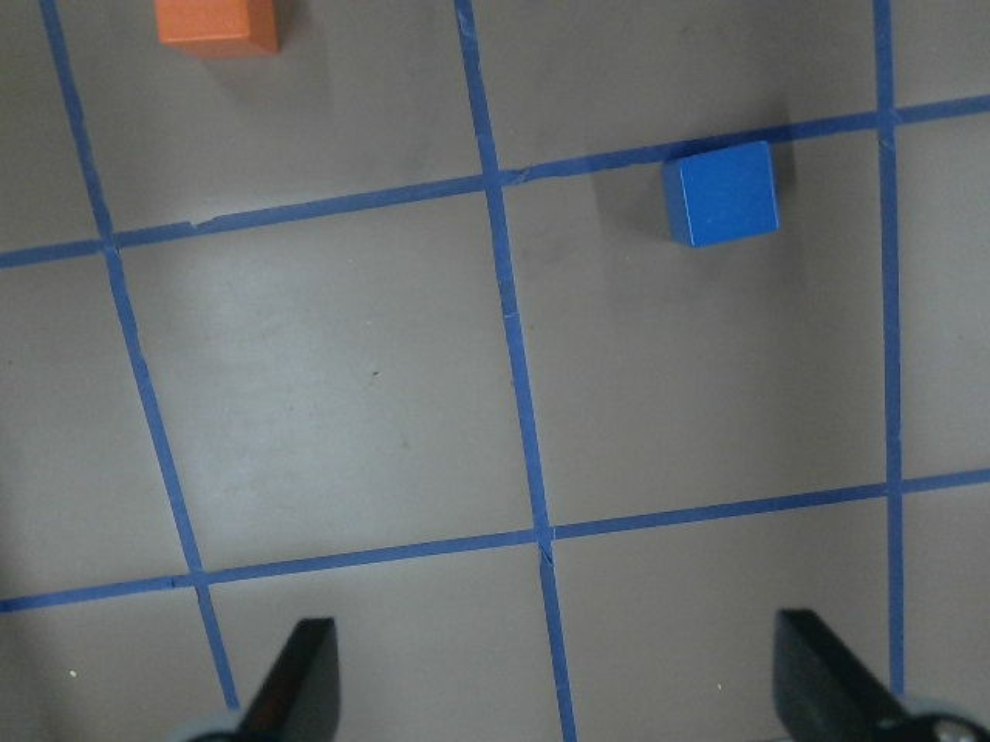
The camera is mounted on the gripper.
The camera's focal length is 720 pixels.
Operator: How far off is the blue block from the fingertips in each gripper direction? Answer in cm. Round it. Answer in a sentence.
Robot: Your fingertips get to the blue block if you move the hand 11 centimetres right, 13 centimetres up and 25 centimetres forward.
